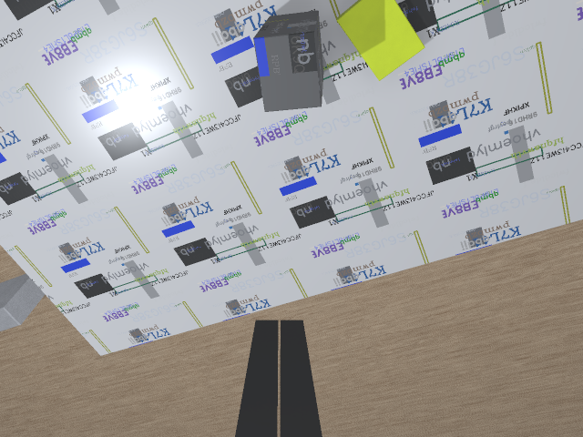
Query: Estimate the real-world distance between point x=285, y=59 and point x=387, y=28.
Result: about 15.2 cm
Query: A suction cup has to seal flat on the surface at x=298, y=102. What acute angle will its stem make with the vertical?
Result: about 0 deg
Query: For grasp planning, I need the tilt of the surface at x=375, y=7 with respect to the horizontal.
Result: about 0 deg
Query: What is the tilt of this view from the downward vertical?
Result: about 32 deg
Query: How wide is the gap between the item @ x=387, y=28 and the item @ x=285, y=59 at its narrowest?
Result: about 1.9 cm
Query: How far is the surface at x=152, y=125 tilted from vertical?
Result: about 90 deg
